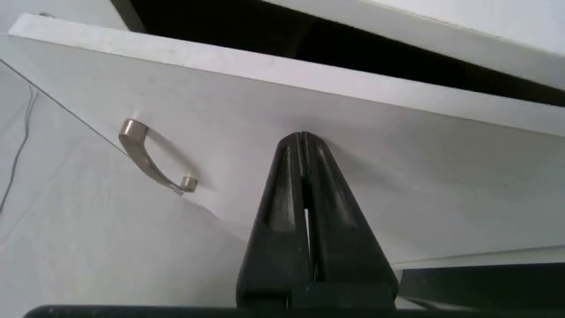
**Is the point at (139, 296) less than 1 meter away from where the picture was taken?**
Yes.

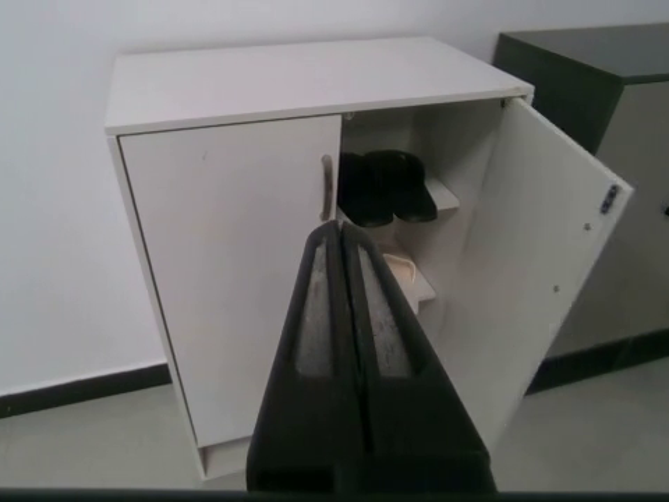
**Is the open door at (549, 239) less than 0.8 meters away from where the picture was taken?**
Yes.

